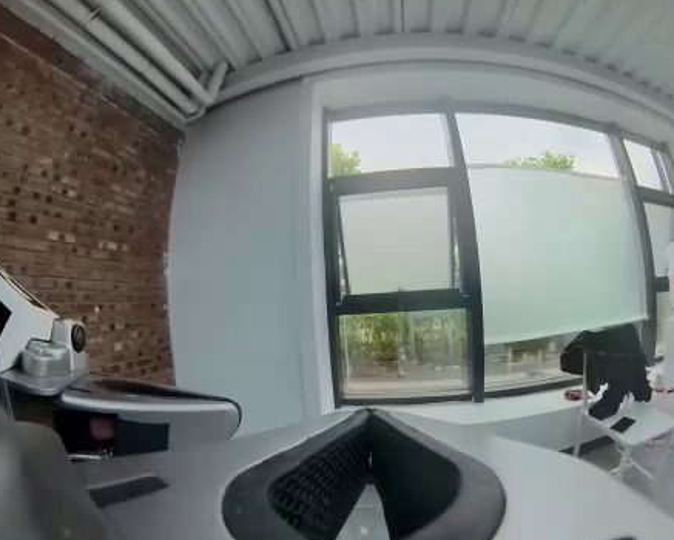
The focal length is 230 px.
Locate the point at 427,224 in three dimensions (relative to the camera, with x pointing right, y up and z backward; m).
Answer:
(0.593, 0.312, -1.460)

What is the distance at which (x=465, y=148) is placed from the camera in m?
1.429

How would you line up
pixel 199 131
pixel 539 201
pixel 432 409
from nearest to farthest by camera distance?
1. pixel 432 409
2. pixel 539 201
3. pixel 199 131

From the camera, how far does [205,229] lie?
1416 millimetres

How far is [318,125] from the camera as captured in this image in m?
1.487

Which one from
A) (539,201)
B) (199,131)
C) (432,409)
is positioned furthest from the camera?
(199,131)

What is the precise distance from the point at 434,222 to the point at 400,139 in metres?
0.666

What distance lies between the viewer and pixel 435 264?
1417 mm

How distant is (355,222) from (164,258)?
1.321 metres

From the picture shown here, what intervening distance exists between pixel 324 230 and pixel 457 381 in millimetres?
1308

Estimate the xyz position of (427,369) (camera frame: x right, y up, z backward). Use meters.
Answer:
(0.577, -0.638, -1.328)

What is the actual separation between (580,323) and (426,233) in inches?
50.92

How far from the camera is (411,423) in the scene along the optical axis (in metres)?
0.082

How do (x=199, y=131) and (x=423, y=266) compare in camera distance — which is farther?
(x=199, y=131)

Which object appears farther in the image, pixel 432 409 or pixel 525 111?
pixel 525 111

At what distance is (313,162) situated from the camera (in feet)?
4.462

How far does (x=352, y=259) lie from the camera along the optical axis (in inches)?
61.59

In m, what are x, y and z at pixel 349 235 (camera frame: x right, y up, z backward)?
(0.081, 0.237, -1.586)

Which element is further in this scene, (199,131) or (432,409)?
(199,131)

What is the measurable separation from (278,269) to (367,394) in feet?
3.138

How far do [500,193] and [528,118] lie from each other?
2.637ft

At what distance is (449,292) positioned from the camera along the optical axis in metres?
1.275

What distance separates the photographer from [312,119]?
1350 millimetres
